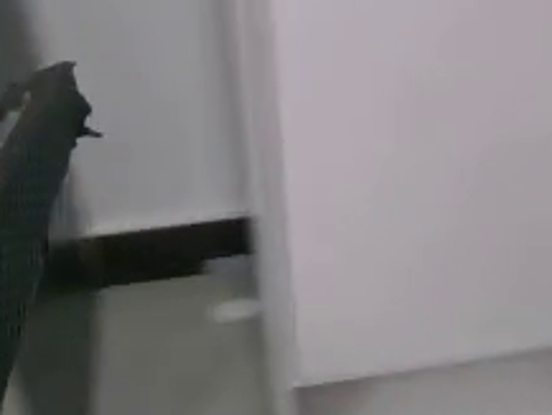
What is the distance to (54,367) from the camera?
71.3 cm

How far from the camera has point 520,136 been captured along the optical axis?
20.99 inches

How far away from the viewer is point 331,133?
513 millimetres

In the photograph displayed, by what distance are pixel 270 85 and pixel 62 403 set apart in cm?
38.5

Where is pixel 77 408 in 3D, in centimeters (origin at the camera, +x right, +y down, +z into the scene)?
(-17.5, 17.7, 77.9)

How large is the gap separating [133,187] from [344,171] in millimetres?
389

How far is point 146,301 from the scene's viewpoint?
934 millimetres

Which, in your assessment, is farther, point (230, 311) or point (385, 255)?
point (230, 311)

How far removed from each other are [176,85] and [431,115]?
13.66 inches

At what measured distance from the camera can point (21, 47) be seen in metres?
0.698

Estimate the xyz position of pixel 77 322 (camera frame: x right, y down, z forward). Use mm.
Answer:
(-184, 105, 810)

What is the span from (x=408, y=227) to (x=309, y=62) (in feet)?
0.530

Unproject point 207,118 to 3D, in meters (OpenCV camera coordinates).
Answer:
(-0.066, -0.089, 0.825)

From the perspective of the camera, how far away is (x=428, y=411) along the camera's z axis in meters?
0.786

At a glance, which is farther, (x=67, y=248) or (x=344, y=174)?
(x=67, y=248)

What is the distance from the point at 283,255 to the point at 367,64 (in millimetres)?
162

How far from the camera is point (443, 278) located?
2.043 feet

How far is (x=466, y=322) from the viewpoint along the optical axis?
0.664m

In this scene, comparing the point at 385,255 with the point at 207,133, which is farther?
the point at 207,133

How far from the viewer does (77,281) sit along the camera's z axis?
0.827 metres

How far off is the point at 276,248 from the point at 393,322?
13.0cm
